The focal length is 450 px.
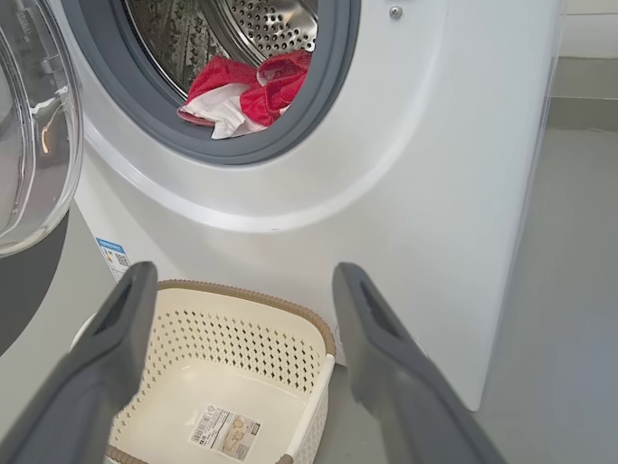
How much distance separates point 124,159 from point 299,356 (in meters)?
0.320

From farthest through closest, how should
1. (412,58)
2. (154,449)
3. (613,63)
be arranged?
(613,63)
(154,449)
(412,58)

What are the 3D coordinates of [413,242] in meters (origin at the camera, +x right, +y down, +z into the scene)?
(0.087, 0.009, 0.406)

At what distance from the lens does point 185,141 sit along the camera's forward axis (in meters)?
0.475

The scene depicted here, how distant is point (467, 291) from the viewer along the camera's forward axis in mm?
414

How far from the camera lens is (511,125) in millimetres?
311

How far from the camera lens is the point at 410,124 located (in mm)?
344

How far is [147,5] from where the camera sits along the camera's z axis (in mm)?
490

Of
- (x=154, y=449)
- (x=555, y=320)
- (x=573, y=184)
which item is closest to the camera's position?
(x=154, y=449)

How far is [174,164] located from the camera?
0.501m

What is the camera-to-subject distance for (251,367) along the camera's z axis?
58.3cm

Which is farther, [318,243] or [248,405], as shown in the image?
[248,405]

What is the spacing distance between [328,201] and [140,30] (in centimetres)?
30.6

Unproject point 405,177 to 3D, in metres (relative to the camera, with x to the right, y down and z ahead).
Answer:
(0.074, -0.043, 0.366)

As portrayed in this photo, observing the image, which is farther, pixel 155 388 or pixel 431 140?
pixel 155 388

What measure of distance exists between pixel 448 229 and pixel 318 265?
0.465 feet

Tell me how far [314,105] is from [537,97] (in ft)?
0.525

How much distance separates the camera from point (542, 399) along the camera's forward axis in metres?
0.547

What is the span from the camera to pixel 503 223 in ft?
1.175

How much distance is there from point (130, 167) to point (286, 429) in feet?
1.192

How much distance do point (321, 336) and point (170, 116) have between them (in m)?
0.292

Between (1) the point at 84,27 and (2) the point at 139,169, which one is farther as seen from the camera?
(2) the point at 139,169

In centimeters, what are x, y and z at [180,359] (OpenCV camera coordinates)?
(-17.8, 17.8, 60.6)
